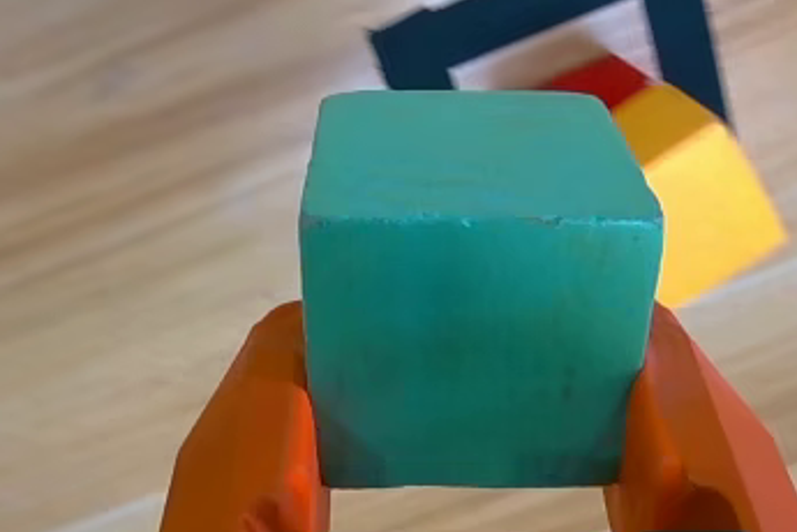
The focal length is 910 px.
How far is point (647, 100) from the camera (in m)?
0.24
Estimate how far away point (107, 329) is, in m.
0.31
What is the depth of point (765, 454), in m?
0.10
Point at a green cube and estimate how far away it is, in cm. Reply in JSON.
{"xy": [474, 283], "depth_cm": 10.2}
